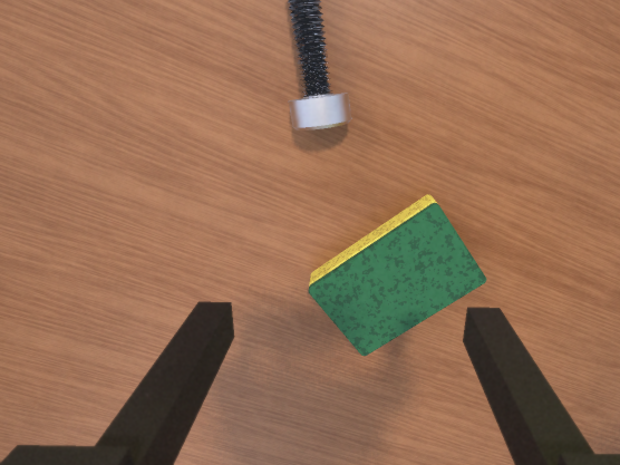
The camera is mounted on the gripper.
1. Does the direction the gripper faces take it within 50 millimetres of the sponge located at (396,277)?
yes
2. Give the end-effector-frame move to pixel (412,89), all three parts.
right 33 millimetres; up 73 millimetres; forward 119 millimetres
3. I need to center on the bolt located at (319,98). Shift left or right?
left
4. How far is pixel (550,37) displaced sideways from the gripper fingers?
right 103 millimetres
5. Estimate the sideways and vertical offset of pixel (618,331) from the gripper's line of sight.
right 181 millimetres; down 80 millimetres
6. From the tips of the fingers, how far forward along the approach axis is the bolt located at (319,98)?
~88 millimetres
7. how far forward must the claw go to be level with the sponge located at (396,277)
~95 millimetres
